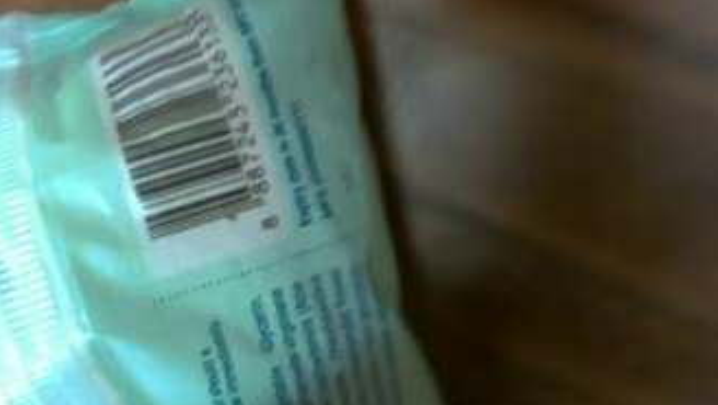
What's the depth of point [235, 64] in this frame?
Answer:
approximately 8.0 cm
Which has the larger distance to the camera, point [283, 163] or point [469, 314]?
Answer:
point [469, 314]
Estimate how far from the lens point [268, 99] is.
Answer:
approximately 8.1 cm
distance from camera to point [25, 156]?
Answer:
approximately 7.8 cm
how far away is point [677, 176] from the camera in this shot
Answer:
approximately 9.2 cm
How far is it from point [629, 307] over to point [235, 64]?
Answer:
approximately 6.0 cm
